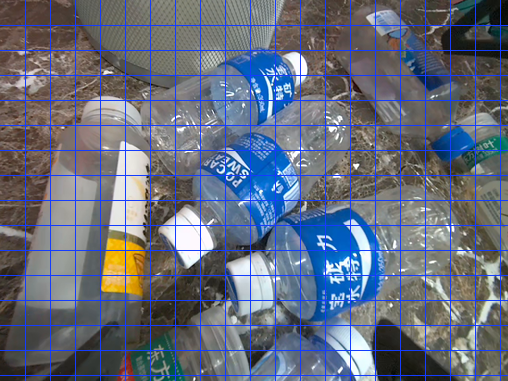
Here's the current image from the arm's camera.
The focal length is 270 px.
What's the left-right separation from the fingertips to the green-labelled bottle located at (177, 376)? left by 3.0 cm
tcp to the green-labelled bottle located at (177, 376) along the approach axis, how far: about 1.0 cm
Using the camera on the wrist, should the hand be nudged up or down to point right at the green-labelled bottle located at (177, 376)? down
